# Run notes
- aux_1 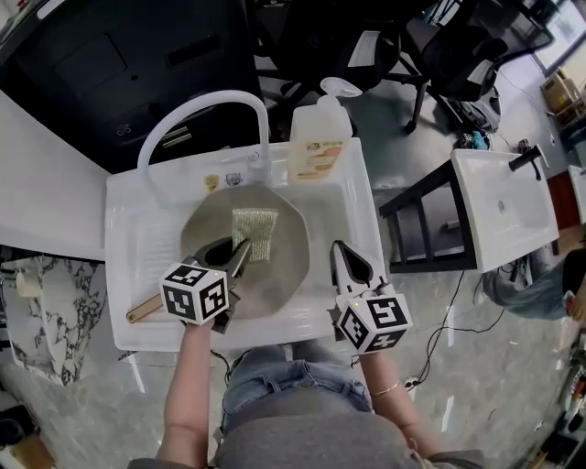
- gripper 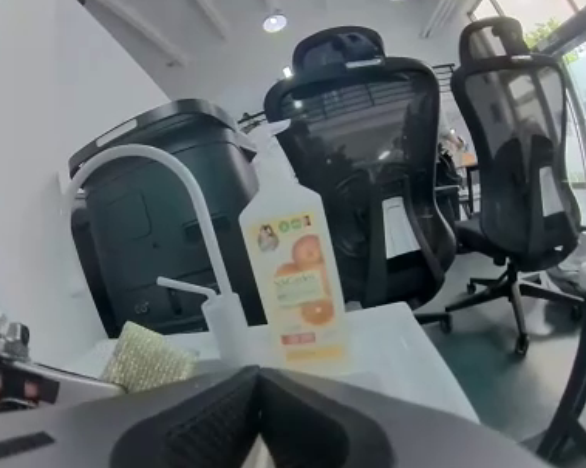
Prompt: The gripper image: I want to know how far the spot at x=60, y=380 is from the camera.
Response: 11.1 cm from the camera.

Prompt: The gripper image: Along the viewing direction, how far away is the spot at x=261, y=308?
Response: Approximately 58.2 cm.

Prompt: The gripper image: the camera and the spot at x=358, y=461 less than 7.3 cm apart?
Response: Yes

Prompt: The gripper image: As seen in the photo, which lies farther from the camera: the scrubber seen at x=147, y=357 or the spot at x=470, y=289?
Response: The farther one is the spot at x=470, y=289.

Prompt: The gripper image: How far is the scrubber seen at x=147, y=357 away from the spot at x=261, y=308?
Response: About 41.4 cm, straight-line.

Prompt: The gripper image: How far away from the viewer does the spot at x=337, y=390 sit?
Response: Maybe 7.9 cm.

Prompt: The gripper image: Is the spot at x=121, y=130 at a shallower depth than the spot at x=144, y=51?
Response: Yes

